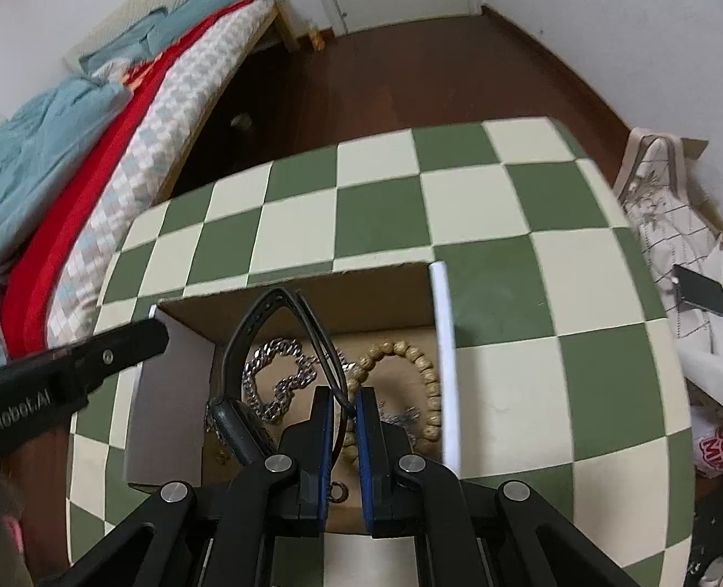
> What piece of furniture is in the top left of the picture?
A bed
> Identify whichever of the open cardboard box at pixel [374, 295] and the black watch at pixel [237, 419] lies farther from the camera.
the open cardboard box
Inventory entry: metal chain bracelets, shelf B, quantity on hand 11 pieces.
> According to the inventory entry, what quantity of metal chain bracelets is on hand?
11 pieces
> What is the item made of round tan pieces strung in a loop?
It is a beaded bracelet.
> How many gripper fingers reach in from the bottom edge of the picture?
Two
